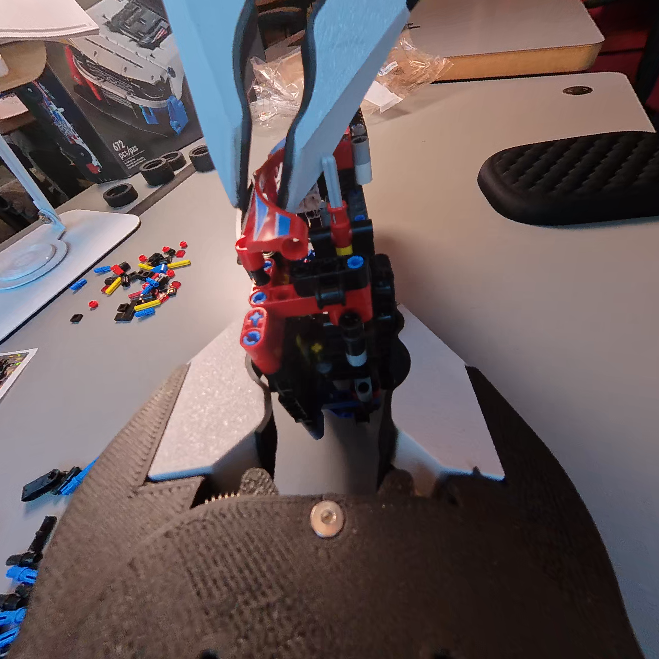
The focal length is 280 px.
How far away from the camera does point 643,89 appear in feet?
2.19

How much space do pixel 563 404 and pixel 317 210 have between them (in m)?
0.18

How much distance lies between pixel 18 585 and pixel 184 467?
0.18 metres

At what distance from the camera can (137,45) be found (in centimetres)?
40.6

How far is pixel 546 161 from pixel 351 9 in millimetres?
305

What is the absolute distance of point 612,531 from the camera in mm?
125

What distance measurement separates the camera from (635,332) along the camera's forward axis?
0.18 m

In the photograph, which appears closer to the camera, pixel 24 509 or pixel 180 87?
pixel 24 509

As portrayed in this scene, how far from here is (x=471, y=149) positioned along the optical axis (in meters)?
0.35

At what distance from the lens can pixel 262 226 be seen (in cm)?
7.4

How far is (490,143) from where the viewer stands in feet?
1.16

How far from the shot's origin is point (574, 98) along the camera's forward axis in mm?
396

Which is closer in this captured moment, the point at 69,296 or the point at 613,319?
the point at 613,319

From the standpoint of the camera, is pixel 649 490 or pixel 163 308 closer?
pixel 649 490

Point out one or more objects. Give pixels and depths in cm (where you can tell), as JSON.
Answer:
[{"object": "lego car", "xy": [313, 303], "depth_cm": 8.6}, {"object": "lego box", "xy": [107, 107], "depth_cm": 40.7}, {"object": "see-through plastic bag", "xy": [403, 71]}, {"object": "grey table", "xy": [499, 285], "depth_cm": 21.8}]

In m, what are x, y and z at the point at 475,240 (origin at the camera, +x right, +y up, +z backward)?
(0.133, 0.081, -0.252)

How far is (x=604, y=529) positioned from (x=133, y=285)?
1.277ft

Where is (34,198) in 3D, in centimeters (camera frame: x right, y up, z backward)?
(-36.2, 16.1, -33.9)
